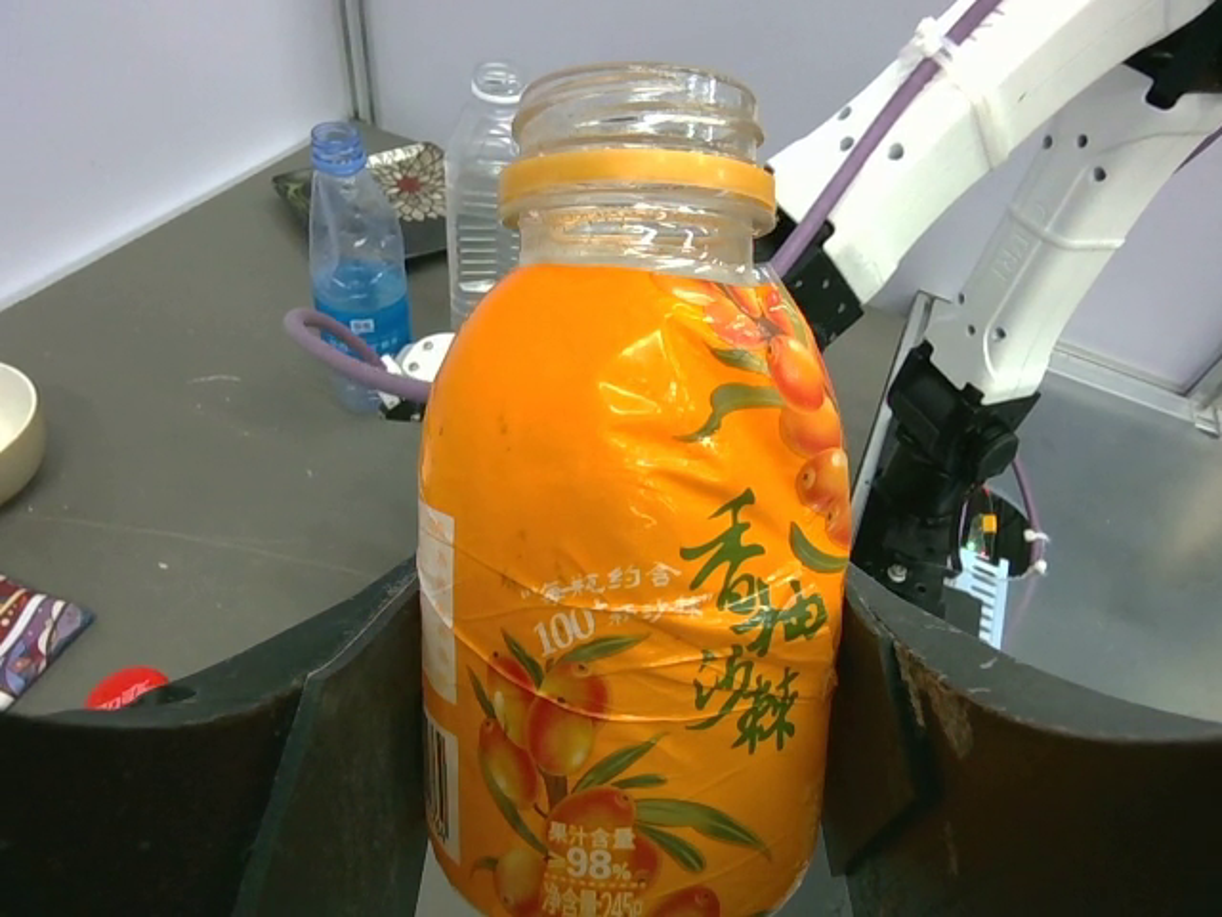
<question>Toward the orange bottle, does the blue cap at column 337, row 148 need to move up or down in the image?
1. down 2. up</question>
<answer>1</answer>
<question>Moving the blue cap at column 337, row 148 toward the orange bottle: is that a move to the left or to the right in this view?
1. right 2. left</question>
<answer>1</answer>
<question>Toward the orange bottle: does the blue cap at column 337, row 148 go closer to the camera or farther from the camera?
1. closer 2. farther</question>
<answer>1</answer>
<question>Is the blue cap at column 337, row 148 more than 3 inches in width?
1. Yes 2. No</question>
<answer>2</answer>
